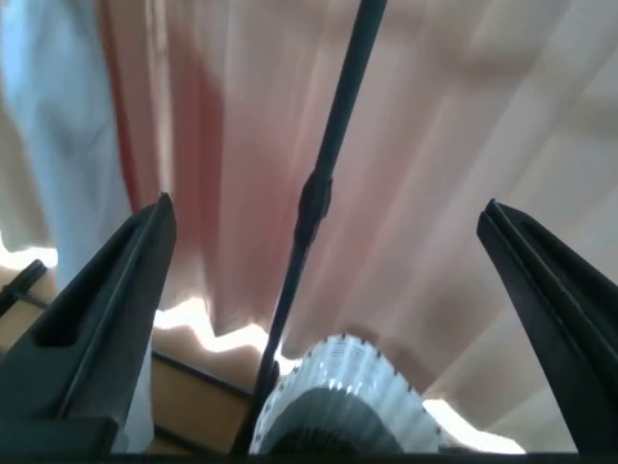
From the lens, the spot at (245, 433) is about 96.9 centimetres away.
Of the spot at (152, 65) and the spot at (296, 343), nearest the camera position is the spot at (152, 65).
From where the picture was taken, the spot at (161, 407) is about 101.1 centimetres away.
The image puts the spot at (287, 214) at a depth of 81.0 centimetres.
